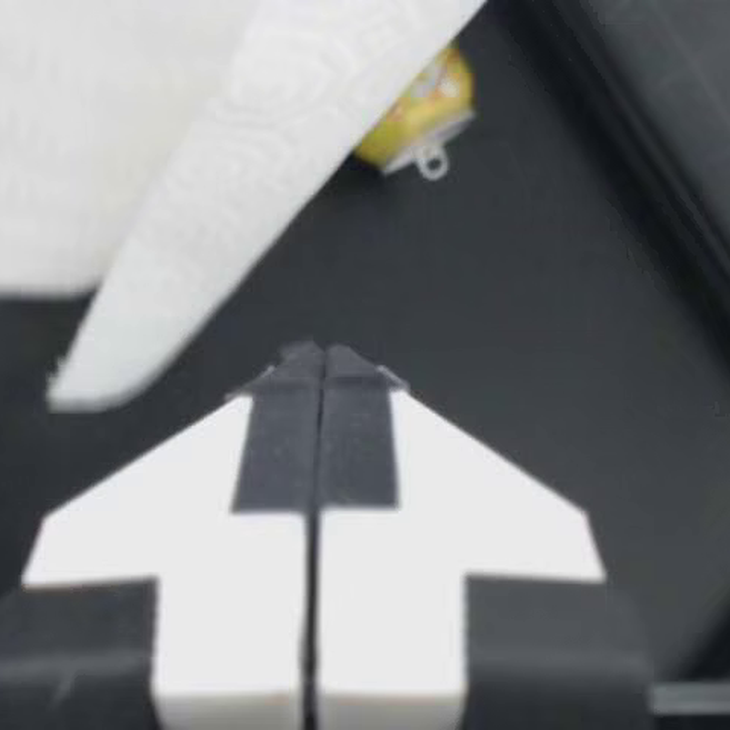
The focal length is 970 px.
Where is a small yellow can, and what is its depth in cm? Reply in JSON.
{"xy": [429, 114], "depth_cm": 43.4}
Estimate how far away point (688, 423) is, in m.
0.526
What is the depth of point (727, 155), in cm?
57.8
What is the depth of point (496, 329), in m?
0.490
